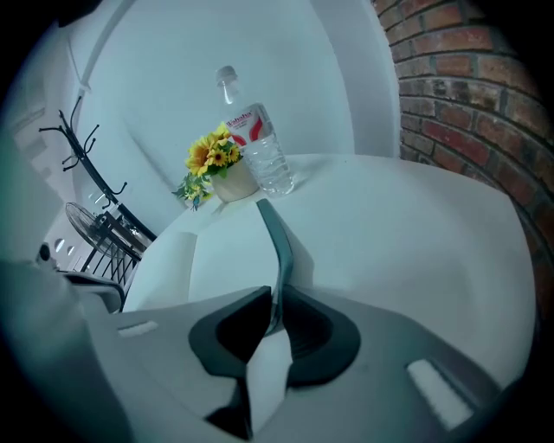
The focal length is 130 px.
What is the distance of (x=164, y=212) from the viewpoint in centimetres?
100.3

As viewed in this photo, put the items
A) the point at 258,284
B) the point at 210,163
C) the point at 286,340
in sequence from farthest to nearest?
the point at 210,163 → the point at 258,284 → the point at 286,340

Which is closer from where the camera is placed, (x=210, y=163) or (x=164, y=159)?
(x=210, y=163)

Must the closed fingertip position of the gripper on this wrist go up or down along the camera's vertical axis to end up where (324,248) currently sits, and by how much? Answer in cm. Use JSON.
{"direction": "up", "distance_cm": 2.2}

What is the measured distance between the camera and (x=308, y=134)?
1.664 ft

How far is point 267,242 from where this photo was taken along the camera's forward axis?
0.173 meters

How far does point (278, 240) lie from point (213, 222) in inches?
7.22

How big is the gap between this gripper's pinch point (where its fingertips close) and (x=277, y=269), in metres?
0.036

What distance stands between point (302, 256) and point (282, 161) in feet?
0.502

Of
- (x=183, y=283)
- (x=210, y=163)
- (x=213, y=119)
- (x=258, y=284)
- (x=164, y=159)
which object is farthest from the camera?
(x=164, y=159)

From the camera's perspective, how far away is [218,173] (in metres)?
0.248

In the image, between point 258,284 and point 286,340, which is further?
point 258,284

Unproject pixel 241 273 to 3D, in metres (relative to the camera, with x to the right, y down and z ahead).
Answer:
(-0.042, 0.064, 0.152)

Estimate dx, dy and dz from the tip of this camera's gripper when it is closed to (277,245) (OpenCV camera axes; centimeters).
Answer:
(0.9, -2.3, 5.7)

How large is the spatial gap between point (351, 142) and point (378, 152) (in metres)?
0.121

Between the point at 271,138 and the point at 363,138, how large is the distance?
44.4 cm

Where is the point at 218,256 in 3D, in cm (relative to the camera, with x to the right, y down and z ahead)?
(-8.7, 5.4, 18.7)

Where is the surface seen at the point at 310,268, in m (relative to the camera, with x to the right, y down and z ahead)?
(0.036, 0.049, 0.130)

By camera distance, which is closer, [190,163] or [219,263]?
[219,263]

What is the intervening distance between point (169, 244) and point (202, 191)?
0.456ft

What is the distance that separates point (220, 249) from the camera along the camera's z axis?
197mm

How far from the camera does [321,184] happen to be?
0.733 feet

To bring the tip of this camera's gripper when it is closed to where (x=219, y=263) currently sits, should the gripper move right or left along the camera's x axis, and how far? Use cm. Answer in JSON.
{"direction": "left", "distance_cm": 7.5}

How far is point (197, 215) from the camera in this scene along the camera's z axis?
0.352 meters

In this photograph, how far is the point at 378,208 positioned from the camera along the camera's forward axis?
14.5cm

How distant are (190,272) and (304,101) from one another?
674 mm

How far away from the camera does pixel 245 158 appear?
20.0 cm
